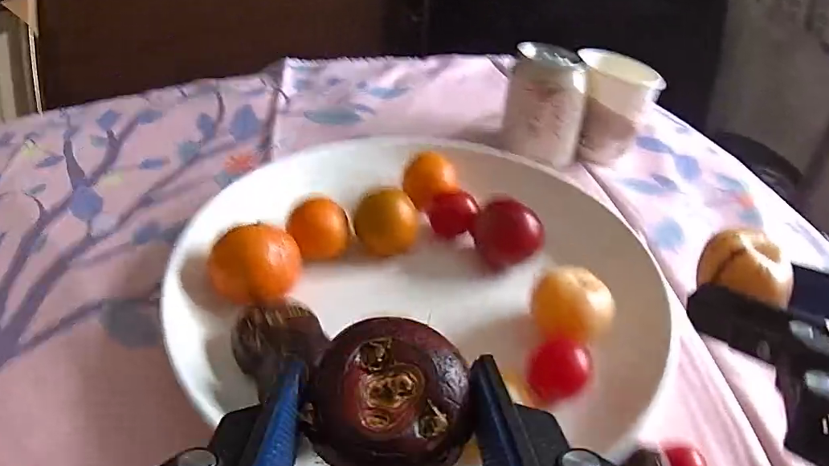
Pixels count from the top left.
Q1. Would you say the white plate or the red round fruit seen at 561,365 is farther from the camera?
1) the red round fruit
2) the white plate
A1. 2) the white plate

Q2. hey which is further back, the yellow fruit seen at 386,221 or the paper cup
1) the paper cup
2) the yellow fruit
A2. 1) the paper cup

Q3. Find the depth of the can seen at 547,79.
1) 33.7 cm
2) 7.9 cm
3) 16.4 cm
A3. 1) 33.7 cm

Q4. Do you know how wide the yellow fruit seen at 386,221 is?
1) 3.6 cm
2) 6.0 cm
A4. 1) 3.6 cm

